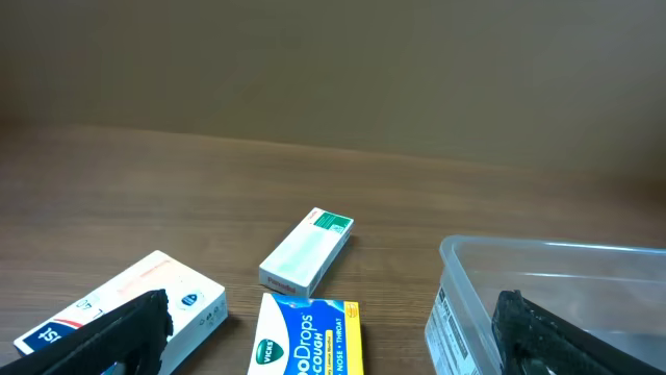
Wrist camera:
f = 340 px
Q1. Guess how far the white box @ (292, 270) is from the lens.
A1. Approximately 30.5 centimetres.

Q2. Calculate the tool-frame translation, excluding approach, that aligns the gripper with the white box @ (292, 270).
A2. 3.7 centimetres to the left, 12.9 centimetres down.

